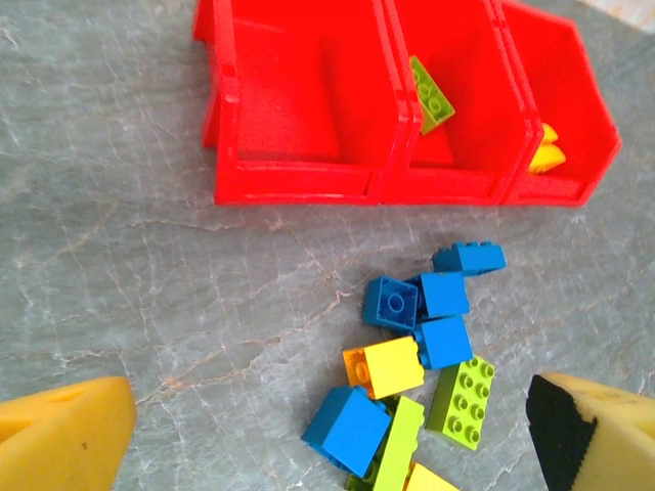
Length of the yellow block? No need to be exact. Approximately 5 cm
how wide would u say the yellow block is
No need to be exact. Approximately 3 cm
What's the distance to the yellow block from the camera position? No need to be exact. Approximately 26 cm
